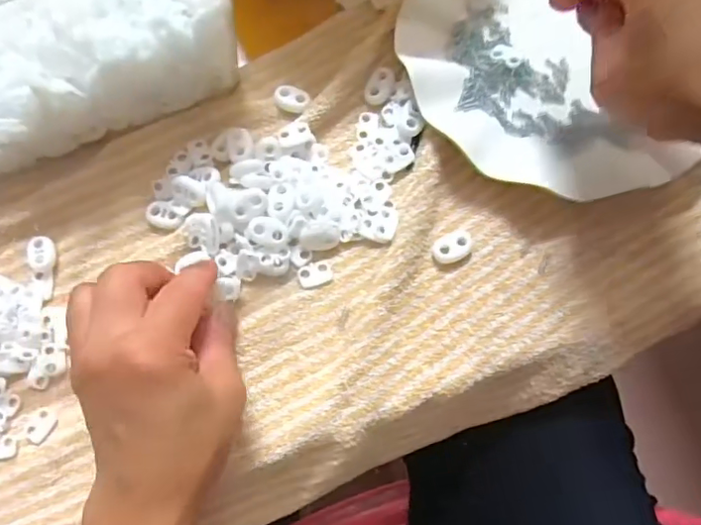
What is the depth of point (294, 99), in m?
0.324
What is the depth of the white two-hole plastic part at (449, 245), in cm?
30.5
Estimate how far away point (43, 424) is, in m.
0.296
